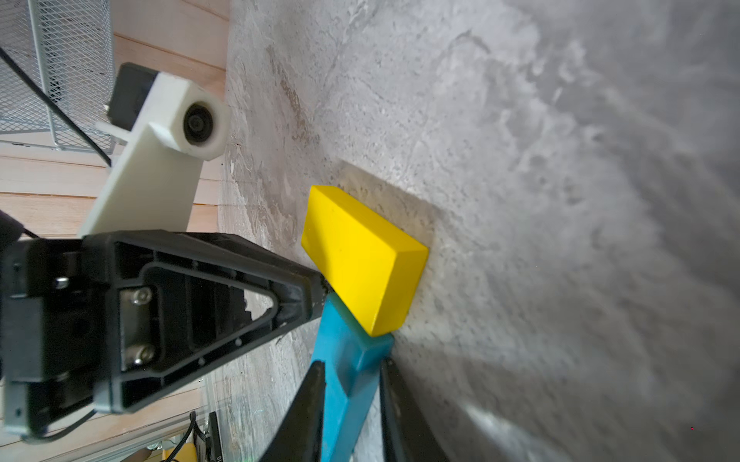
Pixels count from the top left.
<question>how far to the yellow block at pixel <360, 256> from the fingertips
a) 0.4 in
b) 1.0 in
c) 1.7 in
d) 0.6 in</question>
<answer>c) 1.7 in</answer>
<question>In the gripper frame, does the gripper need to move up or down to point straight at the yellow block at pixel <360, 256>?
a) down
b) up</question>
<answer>b) up</answer>
